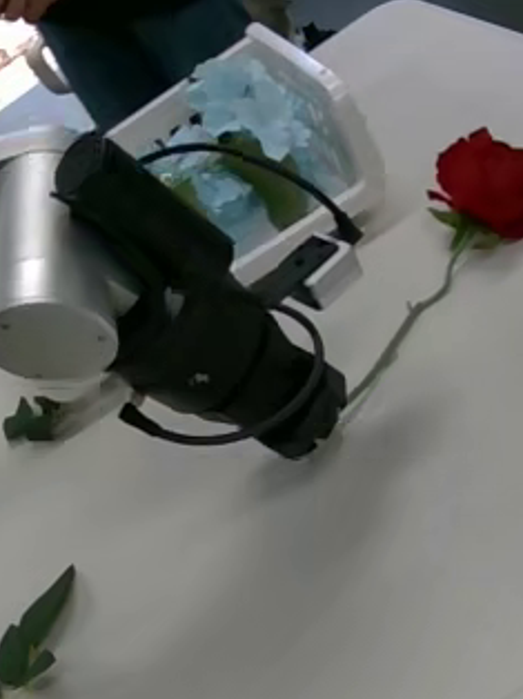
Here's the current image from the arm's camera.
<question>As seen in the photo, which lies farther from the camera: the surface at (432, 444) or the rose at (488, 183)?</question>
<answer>rose at (488, 183)</answer>
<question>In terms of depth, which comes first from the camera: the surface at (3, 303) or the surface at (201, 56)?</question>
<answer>surface at (3, 303)</answer>
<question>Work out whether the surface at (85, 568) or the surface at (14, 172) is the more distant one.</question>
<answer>surface at (85, 568)</answer>
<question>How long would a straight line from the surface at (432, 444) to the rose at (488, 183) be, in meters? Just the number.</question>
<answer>0.228</answer>
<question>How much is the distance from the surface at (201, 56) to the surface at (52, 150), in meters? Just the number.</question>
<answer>1.010</answer>
